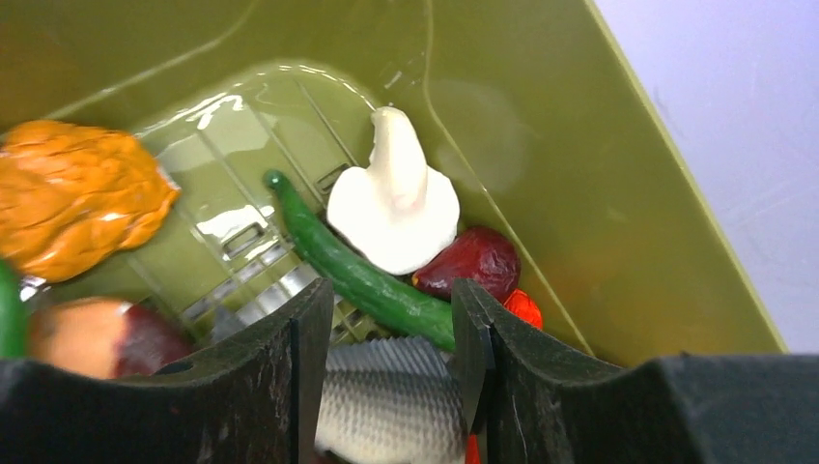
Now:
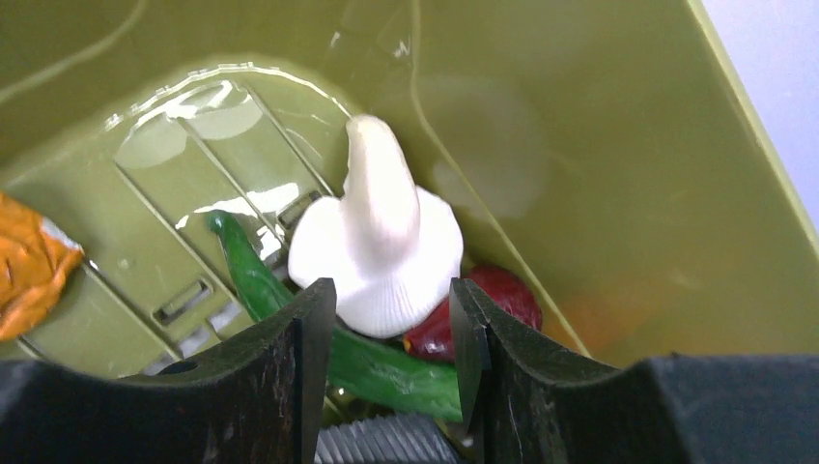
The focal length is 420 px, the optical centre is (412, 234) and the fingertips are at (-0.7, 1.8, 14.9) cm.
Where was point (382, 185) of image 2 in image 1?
[400, 157]
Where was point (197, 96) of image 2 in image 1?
[262, 87]
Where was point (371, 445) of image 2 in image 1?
[385, 360]
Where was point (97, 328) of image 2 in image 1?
[182, 252]
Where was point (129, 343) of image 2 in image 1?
[204, 268]
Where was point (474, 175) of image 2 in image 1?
[471, 156]
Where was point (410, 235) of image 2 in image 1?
[419, 200]
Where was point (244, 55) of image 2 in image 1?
[298, 60]
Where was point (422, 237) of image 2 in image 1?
[428, 202]
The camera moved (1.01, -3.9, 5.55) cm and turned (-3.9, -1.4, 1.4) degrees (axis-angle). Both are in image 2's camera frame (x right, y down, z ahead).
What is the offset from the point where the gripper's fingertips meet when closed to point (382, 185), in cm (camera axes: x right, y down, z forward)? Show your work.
Match in image 1: (400, 157)
Lens distortion: small
Without the rotation = (400, 157) rotated by (3.9, 1.4, -1.4) degrees = (408, 127)
Parallax in y = 127 − 185 = -58 px
Pixels from centre = 127 − 234 = -107 px
Depth = (focal length × move down − pixels from centre × move ahead) ÷ parallax = (420 × (-3.9) − (-107) × 5.55) ÷ (-58) = (-1638 − (-593.85)) ÷ (-58) = -1044.15 ÷ (-58) = 18.0 cm
Right of the camera = (x − centre x) × depth ÷ focal length = (382 − 412) × 18.0 ÷ 420 = -1.3 cm
Down from the camera = (y − centre y) × depth ÷ focal length = (185 − 234) × 18.0 ÷ 420 = -2.1 cm
From the fingertips = (right, down, depth) − fingertips = (-1.3, -2.1, 18.0) − (-0.7, 1.8, 14.9) = (-0.6, -3.9, 3.1) cm
Between the fingers? no
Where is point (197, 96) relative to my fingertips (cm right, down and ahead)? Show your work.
Match in image 1: (262, 87)
Lens distortion: small
Without the rotation = (262, 87) rotated by (3.9, 1.4, -1.4) degrees = (266, 59)
Parallax in x = 266 − 197 = 69 px
Pixels from centre = 266 − 412 = -146 px
Depth = (focal length × move right − pixels from centre × move ahead) ÷ parallax = (420 × 1.01 − (-146) × 5.55) ÷ 69 = (424.2 − (-810.3)) ÷ 69 = 1234.5 ÷ 69 = 17.9 cm
Right of the camera = (x − centre x) × depth ÷ focal length = (197 − 412) × 17.9 ÷ 420 = -9.2 cm
Down from the camera = (y − centre y) × depth ÷ focal length = (96 − 234) × 17.9 ÷ 420 = -5.9 cm
From the fingertips = (right, down, depth) − fingertips = (-9.2, -5.9, 17.9) − (-0.7, 1.8, 14.9) = (-8.5, -7.7, 3.0) cm
Between the fingers? no
